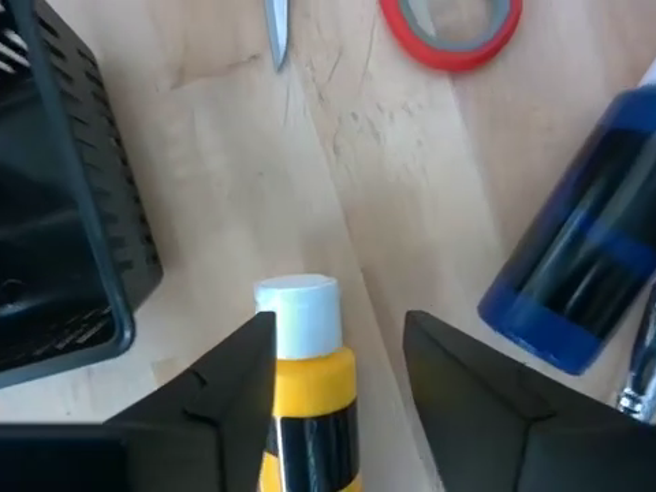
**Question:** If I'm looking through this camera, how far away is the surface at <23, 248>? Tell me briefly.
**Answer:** Somewhere near 16.2 centimetres.

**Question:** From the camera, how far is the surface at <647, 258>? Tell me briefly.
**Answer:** The depth is 11.6 centimetres.

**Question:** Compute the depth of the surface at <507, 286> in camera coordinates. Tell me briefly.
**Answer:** 13.0 centimetres or so.

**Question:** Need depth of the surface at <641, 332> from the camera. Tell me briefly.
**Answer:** 14.1 centimetres.

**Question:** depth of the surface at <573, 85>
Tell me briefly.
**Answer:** The camera is 14.1 centimetres from the surface at <573, 85>.

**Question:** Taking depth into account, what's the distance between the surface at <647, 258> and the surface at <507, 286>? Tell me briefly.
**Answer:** I get 3.3 centimetres.

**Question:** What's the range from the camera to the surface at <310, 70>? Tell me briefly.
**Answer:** Roughly 14.8 centimetres.

